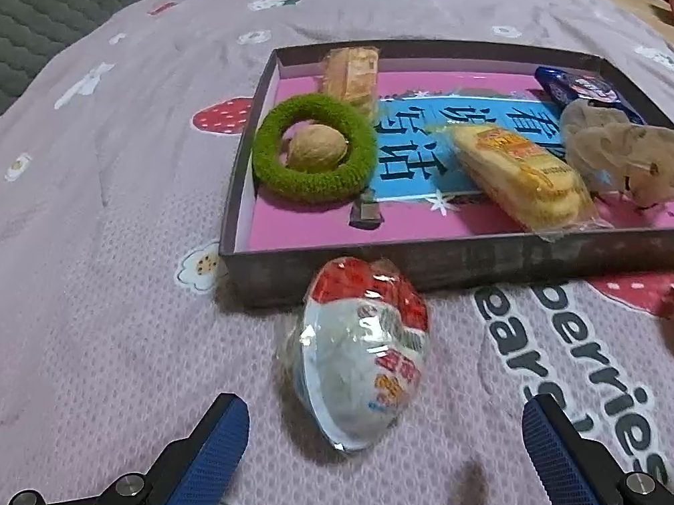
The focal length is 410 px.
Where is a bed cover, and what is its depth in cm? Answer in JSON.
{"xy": [62, 312], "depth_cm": 17.0}
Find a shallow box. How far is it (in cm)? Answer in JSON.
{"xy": [463, 265], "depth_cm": 18.2}
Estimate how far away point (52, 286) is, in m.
0.18
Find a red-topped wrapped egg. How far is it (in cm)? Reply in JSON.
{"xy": [360, 349], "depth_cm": 12.8}
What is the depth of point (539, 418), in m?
0.10
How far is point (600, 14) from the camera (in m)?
0.50
